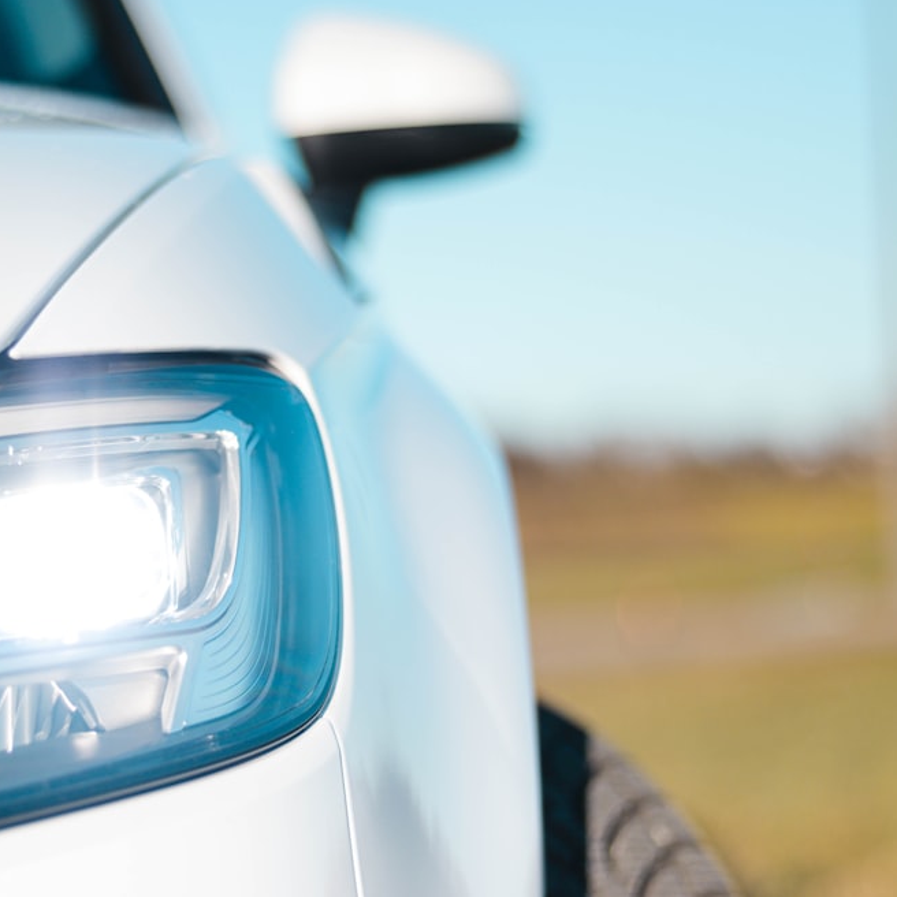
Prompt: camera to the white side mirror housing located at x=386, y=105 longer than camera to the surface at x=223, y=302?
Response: yes

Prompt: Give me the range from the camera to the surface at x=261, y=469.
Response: 1.21 metres

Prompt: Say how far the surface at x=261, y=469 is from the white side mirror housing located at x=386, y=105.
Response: 0.61 metres

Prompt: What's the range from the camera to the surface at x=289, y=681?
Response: 1.18 metres

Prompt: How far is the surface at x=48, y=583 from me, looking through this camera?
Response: 1.16 metres

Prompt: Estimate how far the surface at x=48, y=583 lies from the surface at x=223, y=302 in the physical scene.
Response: 0.21 metres

